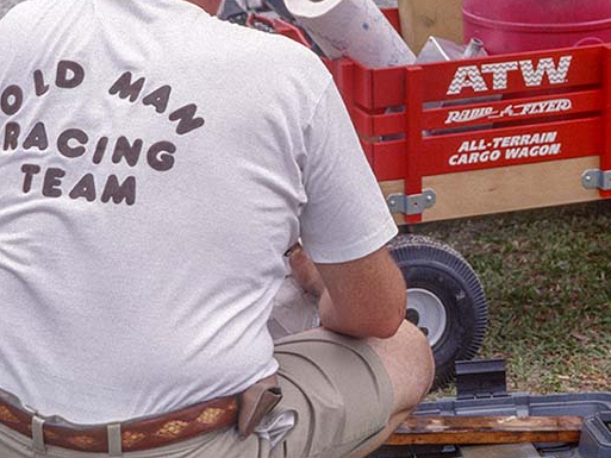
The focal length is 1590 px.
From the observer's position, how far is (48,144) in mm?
2368

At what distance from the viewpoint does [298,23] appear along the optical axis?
3543 mm

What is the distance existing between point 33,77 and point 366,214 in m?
0.54

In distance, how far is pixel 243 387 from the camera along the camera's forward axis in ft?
8.10

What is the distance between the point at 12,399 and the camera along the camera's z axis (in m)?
2.43

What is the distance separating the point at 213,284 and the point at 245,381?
0.59 ft

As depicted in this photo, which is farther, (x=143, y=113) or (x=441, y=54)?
(x=441, y=54)

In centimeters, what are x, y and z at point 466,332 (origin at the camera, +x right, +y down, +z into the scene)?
(37, 24, 365)

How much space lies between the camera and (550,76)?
356cm

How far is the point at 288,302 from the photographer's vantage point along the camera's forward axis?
3025 mm

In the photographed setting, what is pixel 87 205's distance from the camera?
7.63 ft

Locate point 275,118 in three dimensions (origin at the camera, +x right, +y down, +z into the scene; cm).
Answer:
(-4, -16, 233)

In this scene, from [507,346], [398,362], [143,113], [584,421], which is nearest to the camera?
[143,113]

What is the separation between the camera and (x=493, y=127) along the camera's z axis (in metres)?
3.57

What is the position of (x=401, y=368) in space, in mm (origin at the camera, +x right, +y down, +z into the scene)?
(167, 241, 2762)

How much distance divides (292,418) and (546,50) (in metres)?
1.35

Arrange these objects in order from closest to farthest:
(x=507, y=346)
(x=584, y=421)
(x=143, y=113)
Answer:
(x=143, y=113) → (x=584, y=421) → (x=507, y=346)

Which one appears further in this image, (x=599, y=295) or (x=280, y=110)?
(x=599, y=295)

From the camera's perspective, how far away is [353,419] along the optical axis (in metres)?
2.67

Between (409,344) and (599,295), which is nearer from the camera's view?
(409,344)

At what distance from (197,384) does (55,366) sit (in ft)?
0.70

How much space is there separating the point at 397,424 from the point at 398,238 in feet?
2.99

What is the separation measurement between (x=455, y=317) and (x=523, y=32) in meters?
0.68
